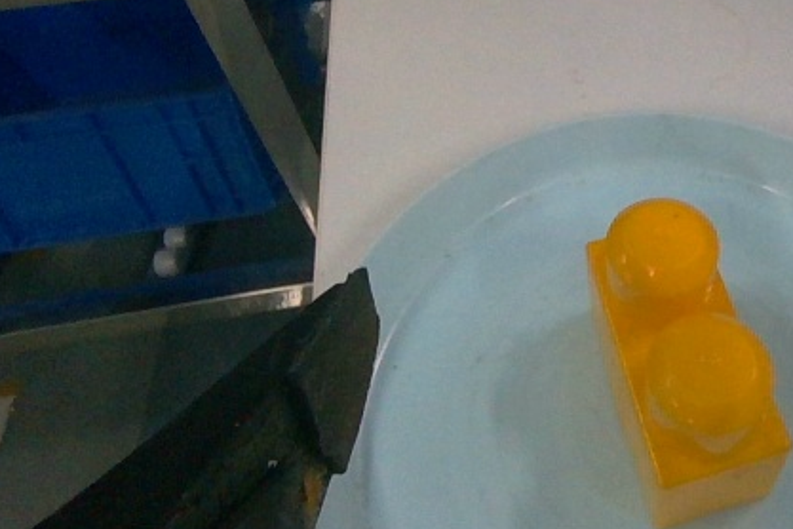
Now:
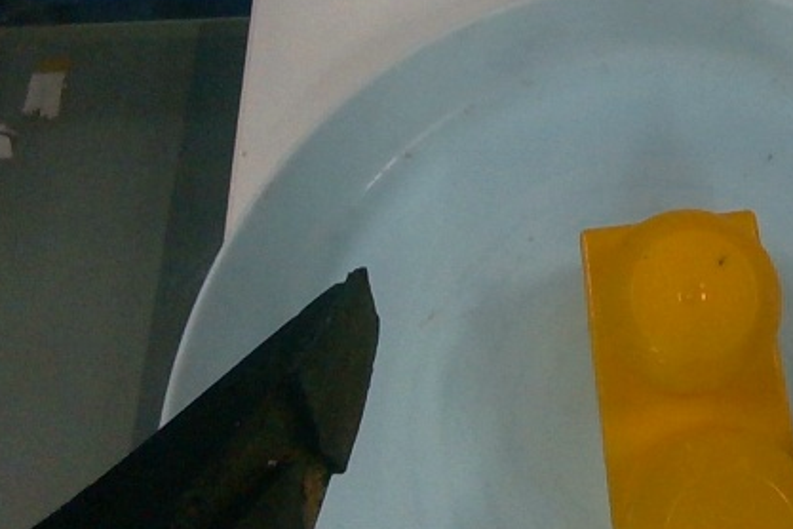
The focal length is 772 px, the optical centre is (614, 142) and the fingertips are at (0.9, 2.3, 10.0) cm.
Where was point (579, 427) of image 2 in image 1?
[600, 420]
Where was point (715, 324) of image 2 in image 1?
[679, 249]
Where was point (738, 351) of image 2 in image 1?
[697, 263]
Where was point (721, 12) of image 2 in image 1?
[657, 129]
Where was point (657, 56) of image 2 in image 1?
[617, 167]
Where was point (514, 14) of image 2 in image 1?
[518, 146]
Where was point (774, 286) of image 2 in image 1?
[716, 233]
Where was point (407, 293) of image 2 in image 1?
[458, 348]
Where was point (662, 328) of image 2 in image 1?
[646, 256]
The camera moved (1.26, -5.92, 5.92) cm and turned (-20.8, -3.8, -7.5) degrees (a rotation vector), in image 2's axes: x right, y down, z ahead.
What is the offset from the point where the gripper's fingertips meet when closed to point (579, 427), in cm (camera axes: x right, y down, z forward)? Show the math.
Same point in image 1: (600, 420)
Lens distortion: small
Corrected for the turn = (600, 420) rotated by (20.8, 3.8, 7.5) degrees = (635, 129)
Parallax in y = 129 - 427 = -298 px
Pixels from centre = 129 - 142 = -13 px
Depth = (focal length * move down - pixels from centre * move ahead) / parallax = (772 * (-5.92) - (-13) * 5.92) / (-298) = (-4570.24 - (-76.96)) / (-298) = -4493.28 / (-298) = 15.1 cm
Right of the camera = (x - centre x) * depth / focal length = (579 - 614) * 15.1 / 772 = -0.7 cm
Down from the camera = (y - centre y) * depth / focal length = (427 - 142) * 15.1 / 772 = 5.6 cm
Offset = (right, down, depth) - fingertips = (-0.7, 5.6, 15.1) - (0.9, 2.3, 10.0) = (-1.6, 3.3, 5.1) cm
Between the fingers? no
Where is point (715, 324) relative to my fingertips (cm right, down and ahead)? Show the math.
Same point in image 1: (679, 249)
Lens distortion: small
Corrected for the turn = (679, 249) rotated by (20.8, 3.8, 7.5) degrees = (737, -23)
Parallax in y = -23 - 324 = -347 px
Pixels from centre = -23 - 142 = -165 px
Depth = (focal length * move down - pixels from centre * move ahead) / parallax = (772 * (-5.92) - (-165) * 5.92) / (-347) = (-4570.24 - (-976.8)) / (-347) = -3593.44 / (-347) = 10.4 cm
Right of the camera = (x - centre x) * depth / focal length = (715 - 614) * 10.4 / 772 = 1.4 cm
Down from the camera = (y - centre y) * depth / focal length = (324 - 142) * 10.4 / 772 = 2.5 cm
Offset = (right, down, depth) - fingertips = (1.4, 2.5, 10.4) - (0.9, 2.3, 10.0) = (0.5, 0.2, 0.4) cm
Between the fingers? yes
